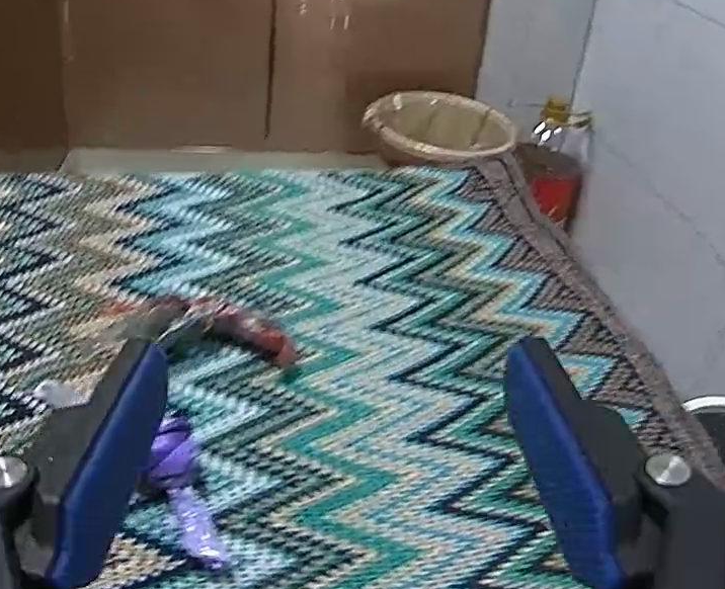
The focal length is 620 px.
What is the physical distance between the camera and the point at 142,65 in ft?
3.828

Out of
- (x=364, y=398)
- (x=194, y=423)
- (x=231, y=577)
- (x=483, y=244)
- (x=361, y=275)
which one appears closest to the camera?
(x=231, y=577)

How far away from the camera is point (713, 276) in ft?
2.674

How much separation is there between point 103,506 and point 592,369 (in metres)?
0.338

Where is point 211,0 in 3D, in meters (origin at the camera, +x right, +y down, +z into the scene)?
(-0.300, -0.573, 1.104)

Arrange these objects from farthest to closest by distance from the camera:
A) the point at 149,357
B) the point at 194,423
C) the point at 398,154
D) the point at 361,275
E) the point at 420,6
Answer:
the point at 420,6, the point at 398,154, the point at 361,275, the point at 194,423, the point at 149,357

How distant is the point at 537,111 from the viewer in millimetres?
1177

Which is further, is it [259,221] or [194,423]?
[259,221]

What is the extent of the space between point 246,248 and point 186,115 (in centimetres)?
95.5

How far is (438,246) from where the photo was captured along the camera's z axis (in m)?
0.454

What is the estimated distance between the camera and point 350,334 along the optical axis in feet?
1.226

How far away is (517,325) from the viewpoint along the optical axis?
39.4 cm

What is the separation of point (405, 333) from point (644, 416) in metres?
0.154

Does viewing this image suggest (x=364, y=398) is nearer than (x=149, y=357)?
No

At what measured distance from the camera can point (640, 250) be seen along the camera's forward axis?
100.1 cm

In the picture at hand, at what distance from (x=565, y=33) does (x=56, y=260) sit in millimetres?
1042

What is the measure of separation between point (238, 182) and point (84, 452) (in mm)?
418

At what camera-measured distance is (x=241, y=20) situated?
1.140 m

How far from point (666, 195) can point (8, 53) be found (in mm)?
1093

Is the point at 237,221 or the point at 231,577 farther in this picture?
the point at 237,221

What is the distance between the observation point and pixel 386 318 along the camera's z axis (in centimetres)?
39.0

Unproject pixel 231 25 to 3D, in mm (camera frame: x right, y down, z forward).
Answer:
(-264, -533, 1144)

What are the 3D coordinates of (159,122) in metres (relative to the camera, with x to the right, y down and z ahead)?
(-0.441, -0.362, 1.260)
